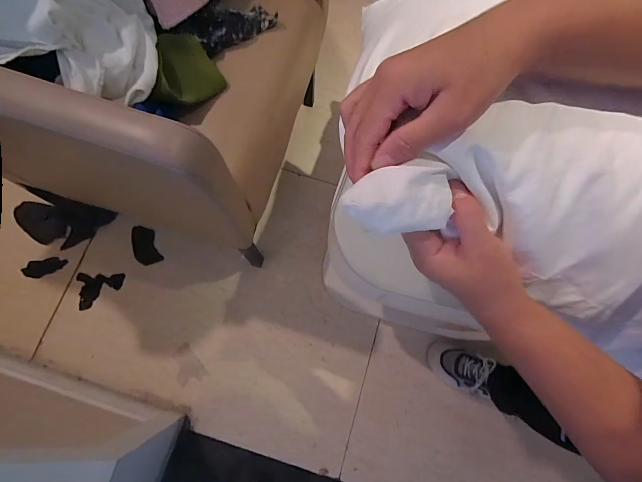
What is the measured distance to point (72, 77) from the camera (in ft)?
1.61

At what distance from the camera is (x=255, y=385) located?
0.94 meters

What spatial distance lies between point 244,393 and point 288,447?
0.596 feet

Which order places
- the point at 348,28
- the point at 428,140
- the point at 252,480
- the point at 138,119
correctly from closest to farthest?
the point at 428,140 < the point at 138,119 < the point at 252,480 < the point at 348,28

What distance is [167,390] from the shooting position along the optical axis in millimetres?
938

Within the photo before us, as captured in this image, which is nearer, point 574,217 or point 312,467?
point 574,217

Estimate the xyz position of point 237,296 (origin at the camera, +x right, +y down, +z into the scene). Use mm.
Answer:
(-248, 165, 1017)

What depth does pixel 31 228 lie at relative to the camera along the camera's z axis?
1049 millimetres

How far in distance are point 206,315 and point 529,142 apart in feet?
3.14

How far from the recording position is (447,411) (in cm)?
93.1

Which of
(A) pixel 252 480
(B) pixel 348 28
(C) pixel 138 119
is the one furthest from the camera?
(B) pixel 348 28

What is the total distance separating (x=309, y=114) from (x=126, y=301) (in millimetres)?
838

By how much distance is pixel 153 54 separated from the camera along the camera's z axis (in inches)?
22.51

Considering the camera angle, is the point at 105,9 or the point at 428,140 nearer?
the point at 428,140

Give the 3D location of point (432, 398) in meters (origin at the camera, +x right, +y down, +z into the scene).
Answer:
(0.309, 0.433, 0.943)

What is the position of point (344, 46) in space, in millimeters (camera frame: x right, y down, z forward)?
(86, -731, 1287)

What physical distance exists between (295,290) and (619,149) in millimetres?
859

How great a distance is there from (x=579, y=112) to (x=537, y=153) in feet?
0.16

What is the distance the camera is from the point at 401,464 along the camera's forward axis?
901 mm

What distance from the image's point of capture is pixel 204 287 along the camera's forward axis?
1025 mm

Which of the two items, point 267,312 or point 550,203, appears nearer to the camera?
point 550,203

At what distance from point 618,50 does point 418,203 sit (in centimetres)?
14.9

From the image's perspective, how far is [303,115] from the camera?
1.19 meters
